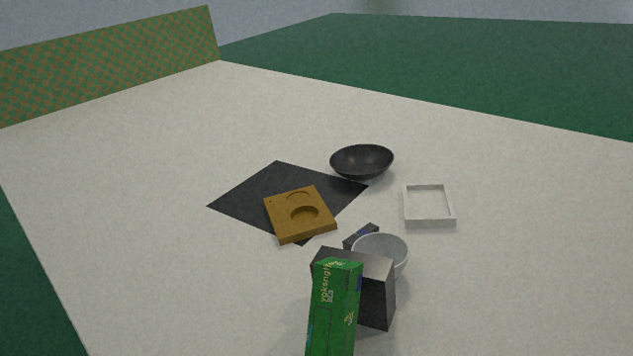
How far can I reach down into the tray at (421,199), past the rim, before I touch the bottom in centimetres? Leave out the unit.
1.1

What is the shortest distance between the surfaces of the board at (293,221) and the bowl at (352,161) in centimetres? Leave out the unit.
5.1

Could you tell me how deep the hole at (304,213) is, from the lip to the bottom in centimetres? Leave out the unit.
1.3

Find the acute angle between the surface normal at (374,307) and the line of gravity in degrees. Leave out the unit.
90

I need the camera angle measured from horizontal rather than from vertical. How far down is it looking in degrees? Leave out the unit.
30

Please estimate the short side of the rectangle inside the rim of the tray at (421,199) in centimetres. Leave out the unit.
6.6

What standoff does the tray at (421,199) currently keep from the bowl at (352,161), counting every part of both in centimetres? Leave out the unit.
4.6

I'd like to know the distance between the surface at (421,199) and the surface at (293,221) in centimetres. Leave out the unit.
23.2

